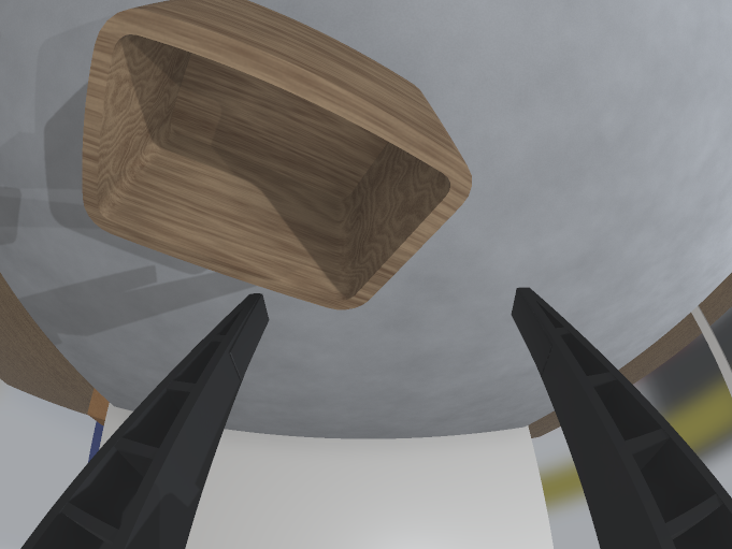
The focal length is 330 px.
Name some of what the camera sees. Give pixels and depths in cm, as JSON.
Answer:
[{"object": "bin", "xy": [262, 149], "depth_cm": 14.3}]

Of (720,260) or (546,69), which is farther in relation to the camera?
(720,260)

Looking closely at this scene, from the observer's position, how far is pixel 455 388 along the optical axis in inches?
15.36

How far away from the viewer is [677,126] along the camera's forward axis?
0.128m

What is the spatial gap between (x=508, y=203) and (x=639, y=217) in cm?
12.1

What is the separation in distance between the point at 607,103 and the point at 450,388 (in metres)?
0.352

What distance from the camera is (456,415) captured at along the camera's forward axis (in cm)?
48.8

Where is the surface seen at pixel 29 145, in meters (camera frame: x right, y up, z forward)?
(-0.201, 0.076, 0.114)

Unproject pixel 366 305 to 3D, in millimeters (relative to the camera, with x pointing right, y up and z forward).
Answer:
(0, -23, 243)

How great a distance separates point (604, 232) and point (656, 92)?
0.361 feet

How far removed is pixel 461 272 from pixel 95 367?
0.459 m

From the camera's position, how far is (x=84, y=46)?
0.087 meters

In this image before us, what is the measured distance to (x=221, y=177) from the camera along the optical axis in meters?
0.129

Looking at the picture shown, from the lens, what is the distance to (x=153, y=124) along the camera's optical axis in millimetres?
104

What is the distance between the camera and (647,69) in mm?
106

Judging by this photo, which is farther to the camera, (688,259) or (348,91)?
(688,259)

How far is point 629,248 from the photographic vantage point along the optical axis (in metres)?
0.212

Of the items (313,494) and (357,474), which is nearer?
(313,494)
